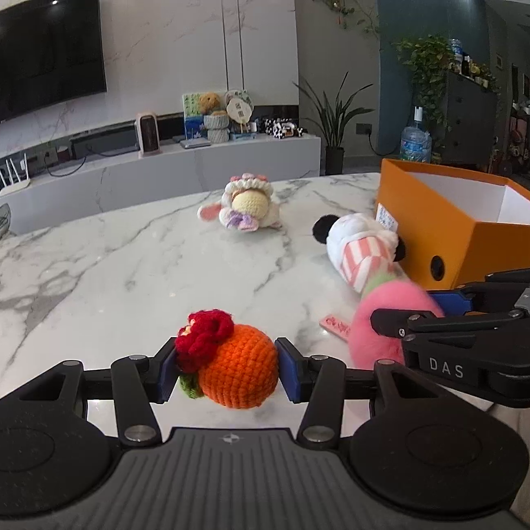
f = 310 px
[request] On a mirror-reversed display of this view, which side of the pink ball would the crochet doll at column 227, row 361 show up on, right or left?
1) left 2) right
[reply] 2) right
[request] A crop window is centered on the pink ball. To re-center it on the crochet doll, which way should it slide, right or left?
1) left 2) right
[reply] 1) left
